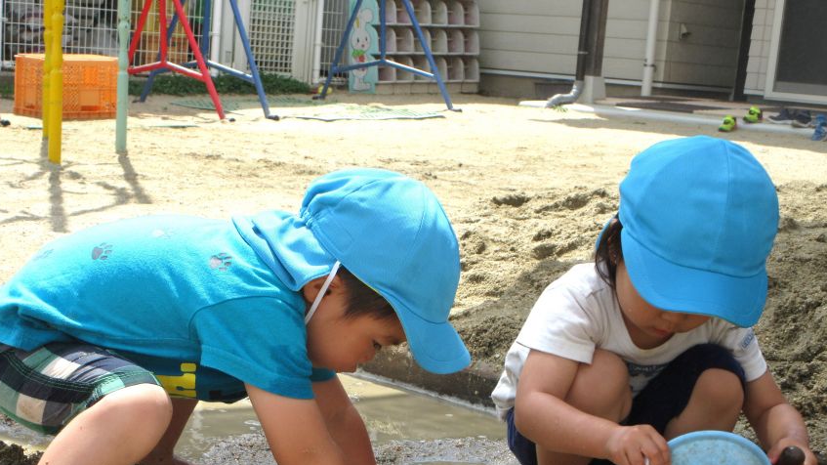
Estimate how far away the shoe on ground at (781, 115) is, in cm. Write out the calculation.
Opposite edges: (767, 115), (793, 117)
Physical size ~ 23.9 cm
Size in the image = sqrt((793 - 767)**2 + (117 - 115)**2) = 26 px
Focal length ~ 1110 px
Distance from the camera = focal length * physical size / size in the image = 1110 * 23.9 / 26 = 1020.3 cm
